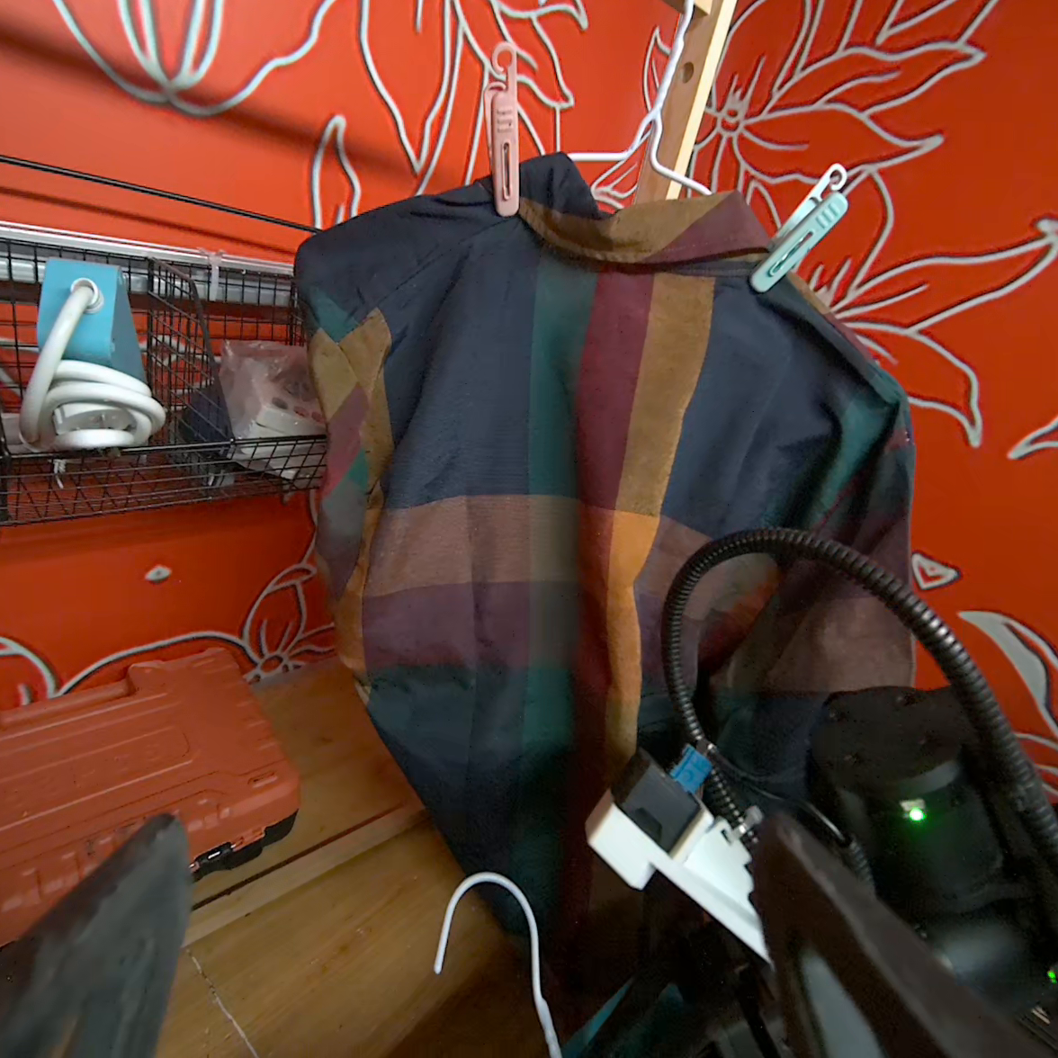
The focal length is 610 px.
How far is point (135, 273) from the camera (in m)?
0.415
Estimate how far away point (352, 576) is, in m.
0.380
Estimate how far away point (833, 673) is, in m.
0.362
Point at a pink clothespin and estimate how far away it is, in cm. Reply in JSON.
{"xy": [498, 186], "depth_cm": 33.4}
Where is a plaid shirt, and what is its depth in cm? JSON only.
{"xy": [583, 407], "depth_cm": 35.8}
